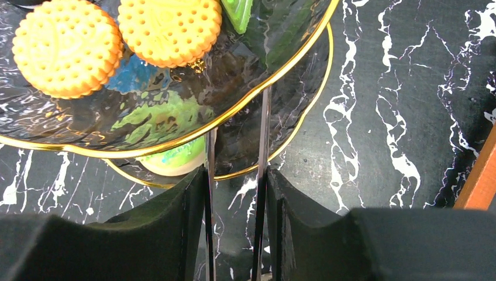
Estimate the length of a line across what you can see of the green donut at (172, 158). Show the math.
Physical size ≈ 4.7 cm
Opposite edges: (148, 170), (205, 150)
Size in the image = sqrt((205 - 148)^2 + (170 - 150)^2) = 60 px
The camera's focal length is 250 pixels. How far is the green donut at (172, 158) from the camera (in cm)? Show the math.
Depth = focal length * physical size / size in the image = 250 * 4.7 / 60 = 19.6 cm
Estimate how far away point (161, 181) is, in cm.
19.8
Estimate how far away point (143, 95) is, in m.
0.12
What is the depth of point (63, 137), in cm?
9.9
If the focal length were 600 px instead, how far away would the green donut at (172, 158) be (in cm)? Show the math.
Depth = focal length * physical size / size in the image = 600 * 4.7 / 60 = 47.0 cm
